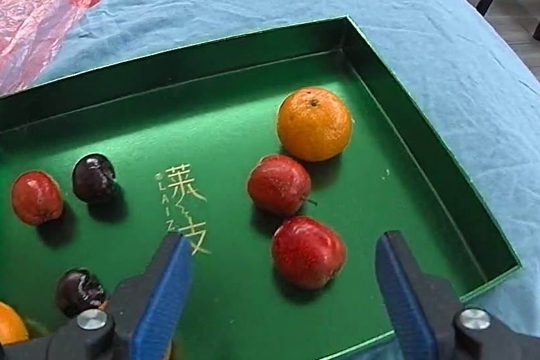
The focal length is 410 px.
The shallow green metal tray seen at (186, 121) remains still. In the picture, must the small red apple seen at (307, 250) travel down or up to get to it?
up

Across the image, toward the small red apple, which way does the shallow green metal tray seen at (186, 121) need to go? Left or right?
right

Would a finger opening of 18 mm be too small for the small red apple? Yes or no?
yes

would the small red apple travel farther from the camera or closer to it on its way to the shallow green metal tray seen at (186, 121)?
farther

